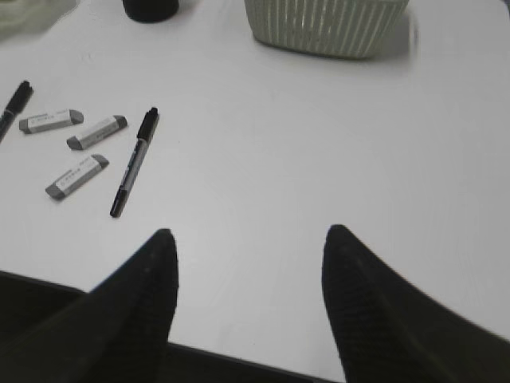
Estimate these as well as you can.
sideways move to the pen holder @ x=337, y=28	Right by 11 cm.
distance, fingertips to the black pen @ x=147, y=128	34 cm.
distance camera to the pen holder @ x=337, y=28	47 cm.
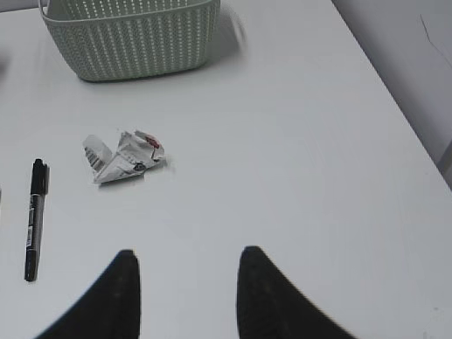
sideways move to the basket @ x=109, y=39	Left by 8 cm.
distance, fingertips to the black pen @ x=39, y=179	35 cm.
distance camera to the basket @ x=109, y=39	47 cm.
